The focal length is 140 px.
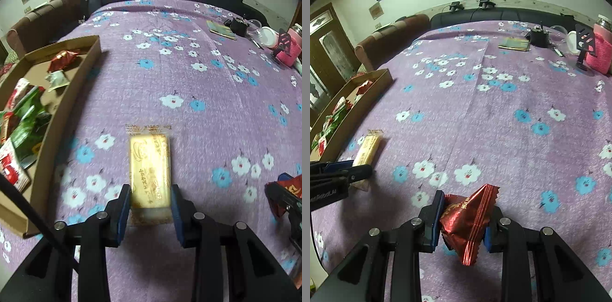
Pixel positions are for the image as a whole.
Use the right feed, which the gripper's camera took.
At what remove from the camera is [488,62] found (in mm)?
250

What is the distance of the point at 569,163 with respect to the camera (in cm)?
12.2

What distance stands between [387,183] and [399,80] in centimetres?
25.7

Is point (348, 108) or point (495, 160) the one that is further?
point (348, 108)

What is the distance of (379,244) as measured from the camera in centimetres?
5.4

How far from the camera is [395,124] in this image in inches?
8.11

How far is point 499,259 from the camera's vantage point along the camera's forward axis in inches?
3.64

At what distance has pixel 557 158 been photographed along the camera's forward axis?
12.9 centimetres

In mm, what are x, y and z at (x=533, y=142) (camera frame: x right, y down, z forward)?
(80, -10, 145)

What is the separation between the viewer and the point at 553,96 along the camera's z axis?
175 mm

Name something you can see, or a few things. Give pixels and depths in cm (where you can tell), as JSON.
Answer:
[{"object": "brown sofa", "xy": [388, 39]}, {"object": "pink knitted-sleeve jar", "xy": [601, 51]}, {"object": "flat booklet", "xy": [513, 44], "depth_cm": 29.6}, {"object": "red foil snack packet", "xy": [469, 218], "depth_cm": 7.7}, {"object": "black phone stand", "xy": [583, 46]}]

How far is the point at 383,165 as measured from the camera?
169mm

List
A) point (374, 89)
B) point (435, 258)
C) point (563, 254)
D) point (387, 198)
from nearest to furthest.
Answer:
point (563, 254) → point (435, 258) → point (387, 198) → point (374, 89)

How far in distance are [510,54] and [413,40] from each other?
150.5 centimetres

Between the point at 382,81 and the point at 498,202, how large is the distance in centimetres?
34.0

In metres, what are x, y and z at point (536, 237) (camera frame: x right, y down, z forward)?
(0.044, 0.049, 0.062)

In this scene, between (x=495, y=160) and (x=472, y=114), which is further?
(x=472, y=114)

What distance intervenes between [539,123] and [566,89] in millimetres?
114
